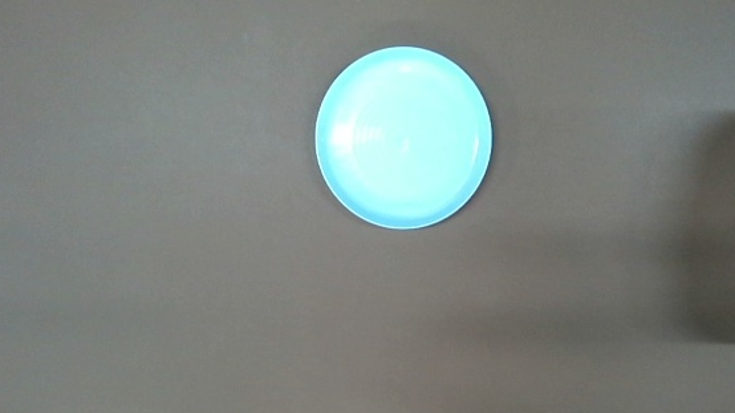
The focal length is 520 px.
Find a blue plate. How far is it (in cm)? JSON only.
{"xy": [403, 120], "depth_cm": 54.7}
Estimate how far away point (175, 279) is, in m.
0.59
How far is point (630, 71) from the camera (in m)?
0.54
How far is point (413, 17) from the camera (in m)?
0.53
